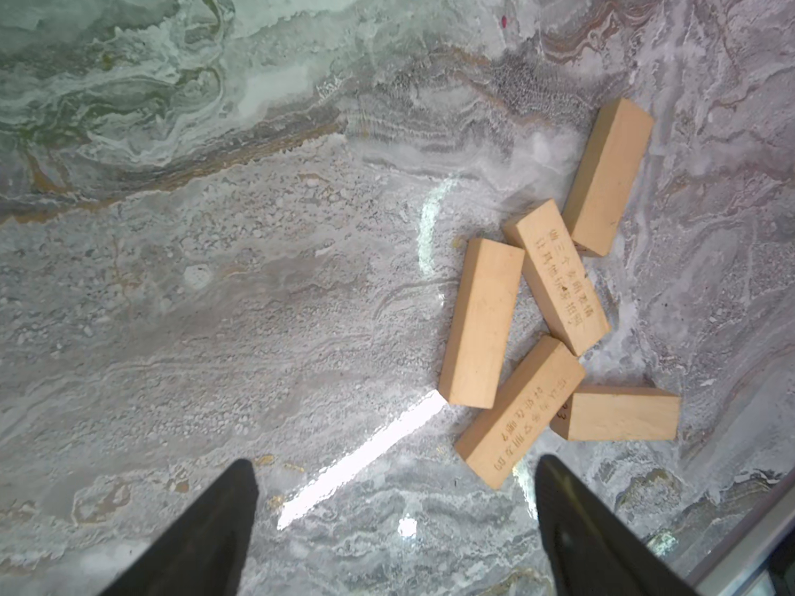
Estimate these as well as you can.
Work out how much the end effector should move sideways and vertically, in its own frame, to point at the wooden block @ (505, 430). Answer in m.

Right 0.054m, down 0.059m

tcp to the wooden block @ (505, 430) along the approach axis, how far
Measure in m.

Roughly 0.063m

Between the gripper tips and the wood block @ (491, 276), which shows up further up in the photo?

The wood block @ (491, 276)

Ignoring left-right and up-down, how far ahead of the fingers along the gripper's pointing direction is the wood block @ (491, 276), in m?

Roughly 0.089m

